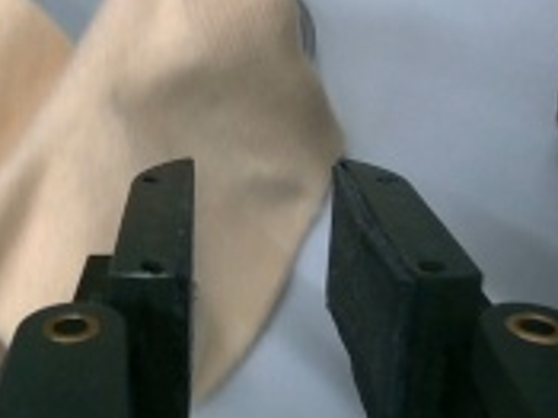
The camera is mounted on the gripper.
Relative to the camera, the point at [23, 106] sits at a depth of 0.142 m.
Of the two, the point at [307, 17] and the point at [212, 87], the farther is the point at [307, 17].
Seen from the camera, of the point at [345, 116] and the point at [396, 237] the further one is the point at [345, 116].
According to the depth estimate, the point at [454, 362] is 0.076 m from the camera.
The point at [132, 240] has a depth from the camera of 0.077 m.
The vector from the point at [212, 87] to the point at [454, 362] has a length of 0.065 m.
